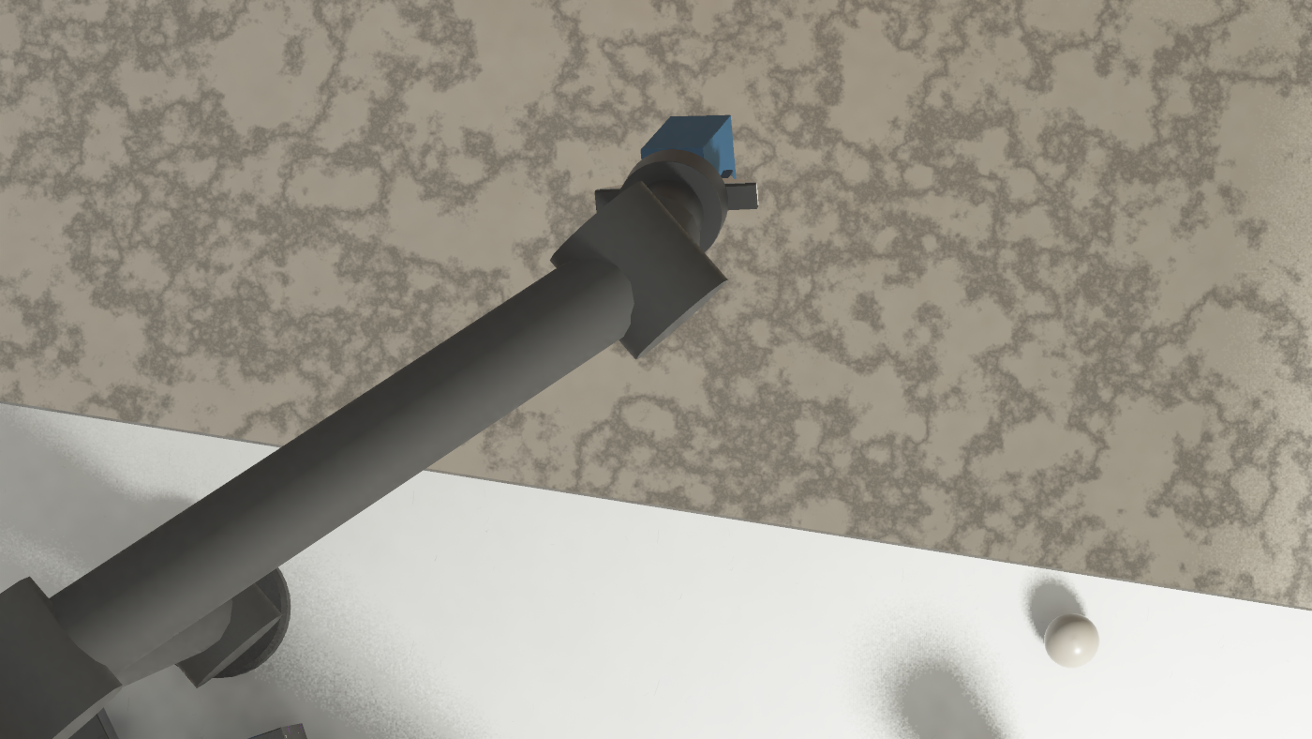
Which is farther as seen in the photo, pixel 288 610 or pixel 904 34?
pixel 904 34

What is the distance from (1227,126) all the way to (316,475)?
1507 millimetres

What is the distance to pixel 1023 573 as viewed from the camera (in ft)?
9.703

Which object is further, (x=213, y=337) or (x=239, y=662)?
(x=213, y=337)

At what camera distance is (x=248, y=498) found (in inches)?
95.71

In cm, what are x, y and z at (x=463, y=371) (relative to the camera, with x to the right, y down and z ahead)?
(-11.8, 0.1, 250.1)

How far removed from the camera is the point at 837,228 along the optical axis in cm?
373.0

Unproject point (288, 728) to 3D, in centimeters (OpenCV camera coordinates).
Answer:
(-25.6, 24.9, 283.4)

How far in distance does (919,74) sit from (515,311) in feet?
4.179

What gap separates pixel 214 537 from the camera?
7.919ft

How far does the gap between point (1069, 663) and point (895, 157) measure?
0.911 metres

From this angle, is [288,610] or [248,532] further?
[288,610]

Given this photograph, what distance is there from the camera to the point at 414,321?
146.62 inches

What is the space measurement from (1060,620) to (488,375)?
60.1 centimetres

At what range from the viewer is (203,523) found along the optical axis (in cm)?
241.8

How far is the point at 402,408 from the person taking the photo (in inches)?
97.63

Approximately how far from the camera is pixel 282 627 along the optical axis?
292.3 cm
